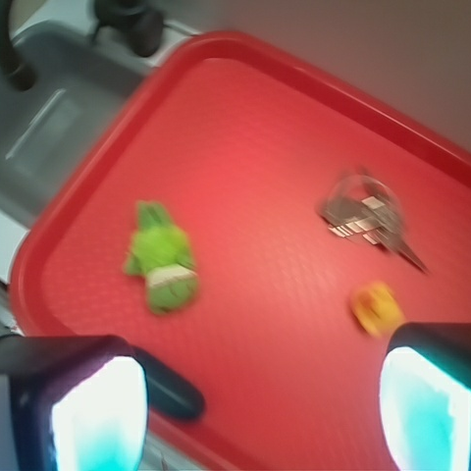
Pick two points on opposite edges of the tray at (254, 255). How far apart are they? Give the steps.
Physical span ≈ 30.5 cm
Edge pixels: (173, 442), (416, 124)
Apparent span = √((416 − 173)² + (442 − 124)²) = 400 px
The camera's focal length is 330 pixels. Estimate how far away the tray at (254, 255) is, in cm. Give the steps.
Distance = focal length × physical span ÷ apparent span = 330 × 30.5 ÷ 400 = 25.2 cm
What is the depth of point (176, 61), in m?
0.273
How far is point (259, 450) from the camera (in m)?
0.220
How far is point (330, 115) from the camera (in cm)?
27.9
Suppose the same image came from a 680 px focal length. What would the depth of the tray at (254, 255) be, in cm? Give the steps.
Distance = focal length × physical span ÷ apparent span = 680 × 30.5 ÷ 400 = 51.9 cm
